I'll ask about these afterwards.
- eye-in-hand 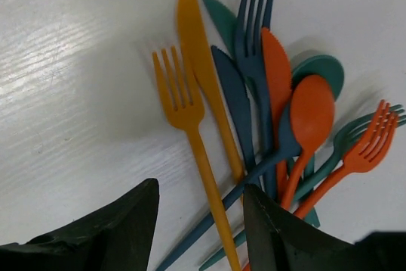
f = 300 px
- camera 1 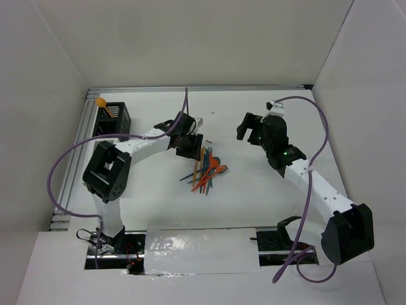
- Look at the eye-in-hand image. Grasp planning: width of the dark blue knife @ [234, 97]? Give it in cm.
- 1.3 cm.
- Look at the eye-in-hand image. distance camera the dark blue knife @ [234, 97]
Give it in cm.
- 17.6 cm.
